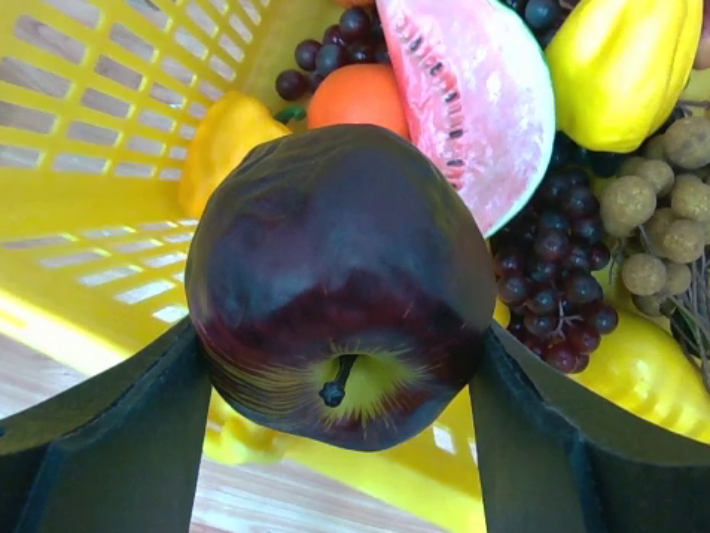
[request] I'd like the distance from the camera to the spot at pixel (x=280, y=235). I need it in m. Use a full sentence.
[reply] The distance from the camera to the spot at pixel (x=280, y=235) is 0.106 m.
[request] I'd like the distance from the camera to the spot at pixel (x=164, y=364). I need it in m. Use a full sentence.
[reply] The distance from the camera to the spot at pixel (x=164, y=364) is 0.108 m.
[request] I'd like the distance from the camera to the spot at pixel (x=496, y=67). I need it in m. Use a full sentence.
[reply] The distance from the camera to the spot at pixel (x=496, y=67) is 0.296 m.
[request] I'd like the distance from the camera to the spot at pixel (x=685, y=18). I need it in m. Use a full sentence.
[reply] The distance from the camera to the spot at pixel (x=685, y=18) is 0.292 m.
